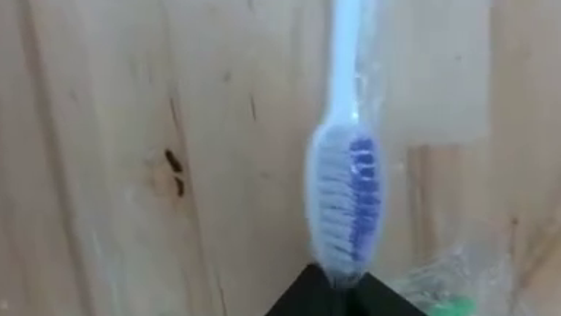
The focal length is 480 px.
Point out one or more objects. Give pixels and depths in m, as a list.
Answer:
- wrapped blue-bristled toothbrush (345, 186): 0.102 m

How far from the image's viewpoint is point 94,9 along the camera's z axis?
9.8 cm

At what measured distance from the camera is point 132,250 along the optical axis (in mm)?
105

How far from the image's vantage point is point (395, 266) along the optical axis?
0.371ft

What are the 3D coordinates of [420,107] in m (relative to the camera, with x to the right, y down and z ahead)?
(0.032, -0.011, 0.109)

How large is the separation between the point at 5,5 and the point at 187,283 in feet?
0.222

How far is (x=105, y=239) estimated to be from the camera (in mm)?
104

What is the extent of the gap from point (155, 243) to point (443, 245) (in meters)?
0.069

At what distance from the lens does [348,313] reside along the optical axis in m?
0.088

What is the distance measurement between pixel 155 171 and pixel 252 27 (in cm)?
3.7

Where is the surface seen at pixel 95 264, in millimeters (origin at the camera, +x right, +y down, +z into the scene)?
(-41, 24, 104)

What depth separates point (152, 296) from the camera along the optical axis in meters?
0.106

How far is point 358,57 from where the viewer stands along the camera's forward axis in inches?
4.15

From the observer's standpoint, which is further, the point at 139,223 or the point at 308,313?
the point at 139,223

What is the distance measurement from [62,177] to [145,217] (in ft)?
0.062

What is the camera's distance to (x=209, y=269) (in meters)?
0.107

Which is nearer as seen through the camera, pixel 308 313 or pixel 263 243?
pixel 308 313
